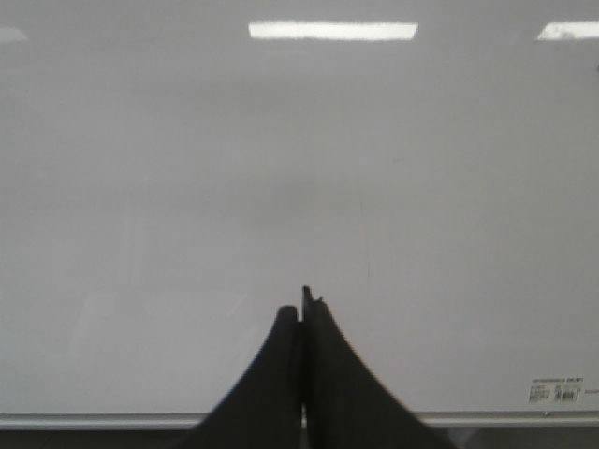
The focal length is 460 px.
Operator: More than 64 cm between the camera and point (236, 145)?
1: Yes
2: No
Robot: 2
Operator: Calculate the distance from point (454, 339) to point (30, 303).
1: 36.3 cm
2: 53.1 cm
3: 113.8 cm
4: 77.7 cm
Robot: 1
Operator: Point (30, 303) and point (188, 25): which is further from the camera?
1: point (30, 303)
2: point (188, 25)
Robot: 1
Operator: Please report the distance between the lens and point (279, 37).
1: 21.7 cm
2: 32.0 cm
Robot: 2
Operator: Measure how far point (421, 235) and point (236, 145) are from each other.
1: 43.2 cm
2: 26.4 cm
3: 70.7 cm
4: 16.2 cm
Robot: 4
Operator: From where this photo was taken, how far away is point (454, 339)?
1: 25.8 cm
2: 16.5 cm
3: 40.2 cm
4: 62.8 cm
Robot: 3
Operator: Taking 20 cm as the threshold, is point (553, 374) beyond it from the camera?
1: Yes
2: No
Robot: 1
